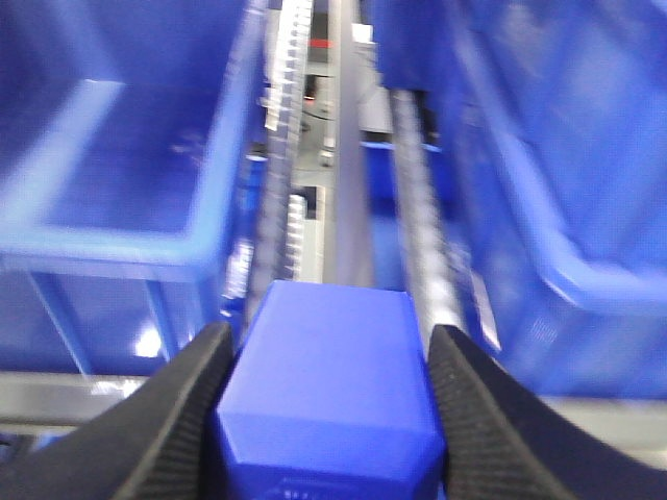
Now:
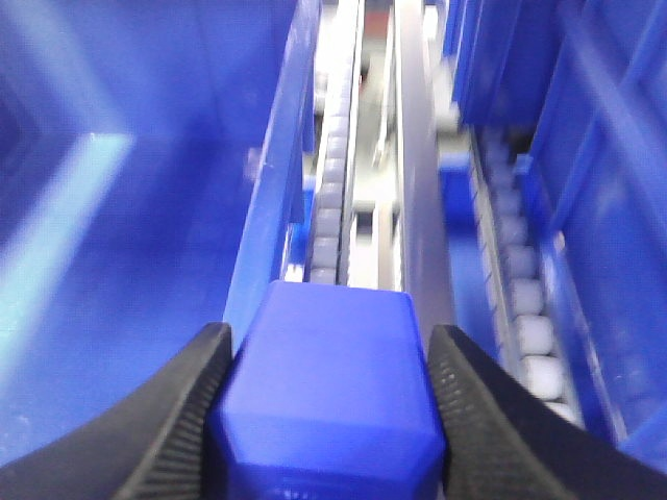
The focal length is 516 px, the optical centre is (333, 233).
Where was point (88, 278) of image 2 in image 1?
[90, 169]
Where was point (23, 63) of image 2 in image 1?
[40, 15]
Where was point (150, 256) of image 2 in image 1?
[139, 158]
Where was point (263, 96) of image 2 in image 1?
[228, 51]
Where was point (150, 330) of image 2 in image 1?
[141, 200]
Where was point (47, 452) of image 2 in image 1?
on the gripper
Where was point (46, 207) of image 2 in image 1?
[53, 125]
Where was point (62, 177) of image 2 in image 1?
[64, 107]
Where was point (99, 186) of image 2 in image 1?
[95, 114]
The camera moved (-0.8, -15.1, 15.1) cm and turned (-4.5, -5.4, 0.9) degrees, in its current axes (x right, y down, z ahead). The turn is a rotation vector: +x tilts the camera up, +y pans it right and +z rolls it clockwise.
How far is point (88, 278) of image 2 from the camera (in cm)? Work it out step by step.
Match in image 1: (90, 169)
Lens distortion: small
Corrected for the turn = (90, 169) rotated by (4.5, 5.4, -0.9) degrees = (143, 134)
Parallax in y = 134 - 278 = -144 px
Pixels from centre = 134 - 233 = -99 px
Depth = (focal length × move down - pixels from centre × move ahead) / parallax = (516 × (-15.1) - (-99) × 15.1) / (-144) = (-7791.6 - (-1494.9)) / (-144) = -6296.7 / (-144) = 43.7 cm
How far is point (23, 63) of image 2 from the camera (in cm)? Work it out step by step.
Match in image 1: (40, 15)
Lens distortion: small
Corrected for the turn = (40, 15) rotated by (4.5, 5.4, -0.9) degrees = (89, -18)
Parallax in y = -18 - 63 = -81 px
Pixels from centre = -18 - 233 = -251 px
Depth = (focal length × move down - pixels from centre × move ahead) / parallax = (516 × (-15.1) - (-251) × 15.1) / (-81) = (-7791.6 - (-3790.1)) / (-81) = -4001.5 / (-81) = 49.4 cm
